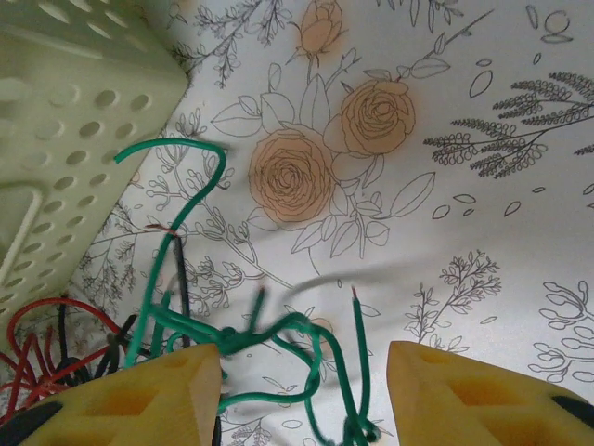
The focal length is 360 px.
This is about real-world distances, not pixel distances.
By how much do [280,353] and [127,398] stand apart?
98 mm

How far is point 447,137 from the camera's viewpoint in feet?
0.390

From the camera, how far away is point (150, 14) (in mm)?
164

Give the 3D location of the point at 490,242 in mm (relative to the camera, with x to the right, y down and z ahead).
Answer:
(63, 6, 118)

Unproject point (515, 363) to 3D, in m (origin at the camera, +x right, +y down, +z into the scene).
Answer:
(0.073, 0.048, 0.121)

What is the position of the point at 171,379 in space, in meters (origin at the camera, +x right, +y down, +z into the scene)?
(-0.026, 0.031, 0.072)

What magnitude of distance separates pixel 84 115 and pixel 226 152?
55 mm

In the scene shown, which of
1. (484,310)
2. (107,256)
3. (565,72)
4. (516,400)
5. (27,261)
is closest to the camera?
(516,400)

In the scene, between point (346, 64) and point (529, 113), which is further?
point (346, 64)

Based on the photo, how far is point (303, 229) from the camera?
148mm

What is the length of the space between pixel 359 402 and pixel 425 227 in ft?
0.260

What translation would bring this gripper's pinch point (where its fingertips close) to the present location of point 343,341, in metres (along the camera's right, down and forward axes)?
(0.017, 0.013, 0.055)

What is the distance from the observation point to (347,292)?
0.144 m

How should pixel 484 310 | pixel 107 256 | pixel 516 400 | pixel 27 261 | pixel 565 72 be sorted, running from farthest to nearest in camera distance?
pixel 107 256, pixel 27 261, pixel 484 310, pixel 565 72, pixel 516 400

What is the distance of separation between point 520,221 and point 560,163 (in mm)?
20

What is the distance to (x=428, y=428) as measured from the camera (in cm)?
6.7

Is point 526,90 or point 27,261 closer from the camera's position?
point 526,90

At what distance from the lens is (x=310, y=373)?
15.7 centimetres

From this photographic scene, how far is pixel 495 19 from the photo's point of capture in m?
0.108

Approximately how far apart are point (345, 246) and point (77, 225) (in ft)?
0.455

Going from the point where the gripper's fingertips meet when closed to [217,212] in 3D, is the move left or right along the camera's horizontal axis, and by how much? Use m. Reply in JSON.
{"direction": "left", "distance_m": 0.039}

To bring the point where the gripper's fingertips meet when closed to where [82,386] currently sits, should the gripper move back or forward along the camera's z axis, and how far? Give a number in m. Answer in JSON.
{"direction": "back", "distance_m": 0.024}

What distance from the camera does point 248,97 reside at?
0.149m

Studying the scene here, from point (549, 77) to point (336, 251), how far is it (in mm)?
88

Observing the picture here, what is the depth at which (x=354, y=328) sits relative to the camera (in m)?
0.145

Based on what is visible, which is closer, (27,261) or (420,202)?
(420,202)

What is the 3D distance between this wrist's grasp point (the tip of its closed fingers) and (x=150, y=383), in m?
0.038
